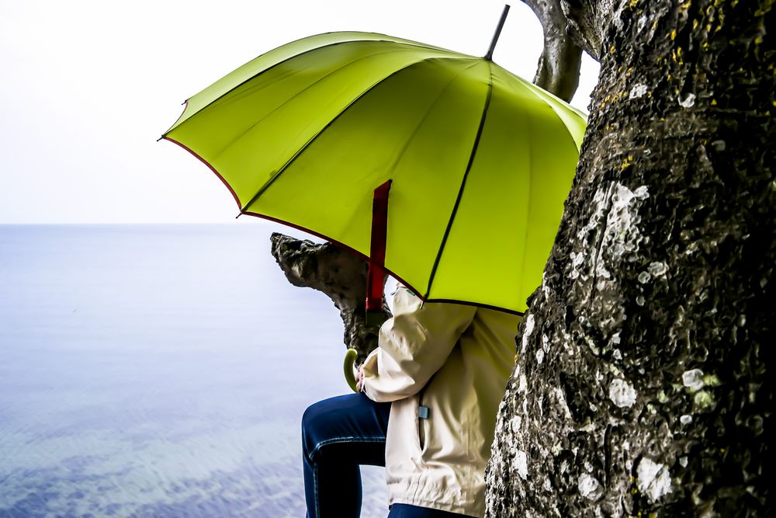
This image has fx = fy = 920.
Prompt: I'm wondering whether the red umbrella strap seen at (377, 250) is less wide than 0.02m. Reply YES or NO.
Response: NO

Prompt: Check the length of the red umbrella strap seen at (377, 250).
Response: 0.28m end to end.

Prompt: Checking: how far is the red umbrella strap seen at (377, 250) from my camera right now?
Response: Around 2.01m.

